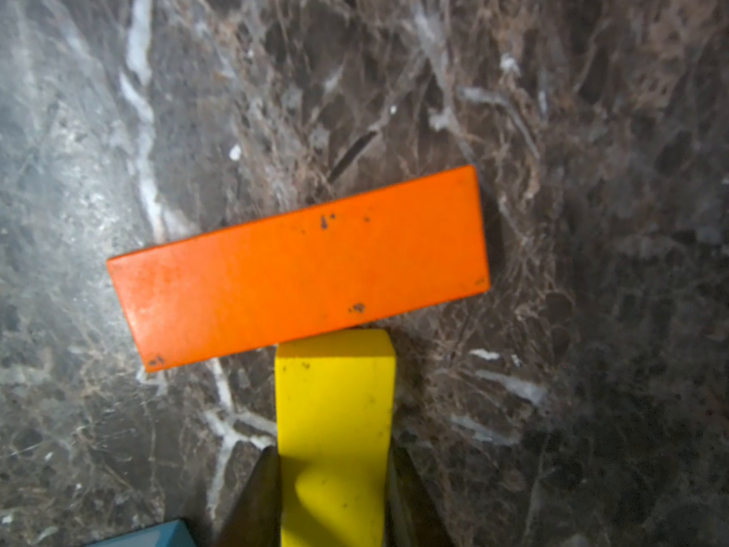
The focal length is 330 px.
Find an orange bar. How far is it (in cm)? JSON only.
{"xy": [329, 267], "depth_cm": 7.8}
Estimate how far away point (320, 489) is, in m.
0.089
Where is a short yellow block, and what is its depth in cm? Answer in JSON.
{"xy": [336, 371], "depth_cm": 8.0}
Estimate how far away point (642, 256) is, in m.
0.093
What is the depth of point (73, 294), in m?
0.095
